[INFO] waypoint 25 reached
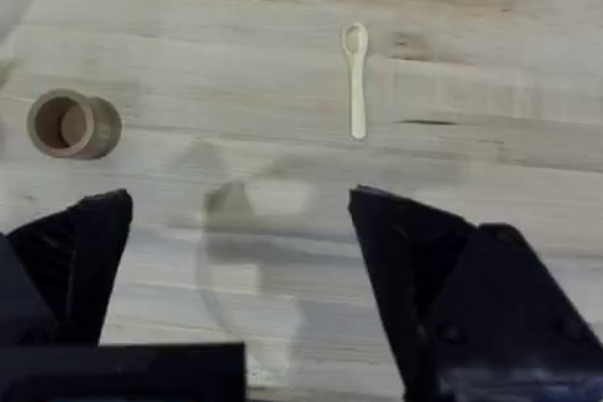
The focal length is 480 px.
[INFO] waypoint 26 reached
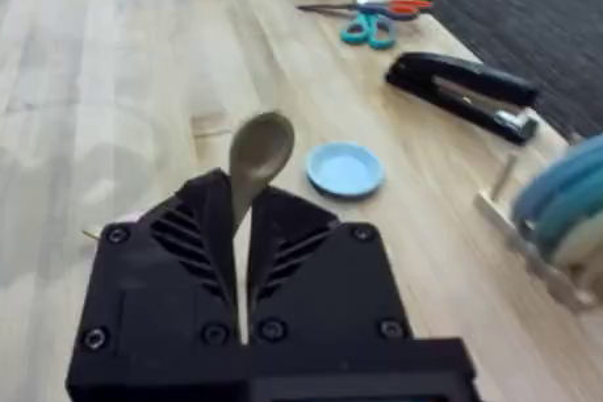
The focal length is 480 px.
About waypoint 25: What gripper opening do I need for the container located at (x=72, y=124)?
2.2 in

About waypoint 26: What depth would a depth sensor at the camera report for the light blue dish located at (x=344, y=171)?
19.8 in

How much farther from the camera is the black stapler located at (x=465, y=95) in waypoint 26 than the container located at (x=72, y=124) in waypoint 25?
4.6 in

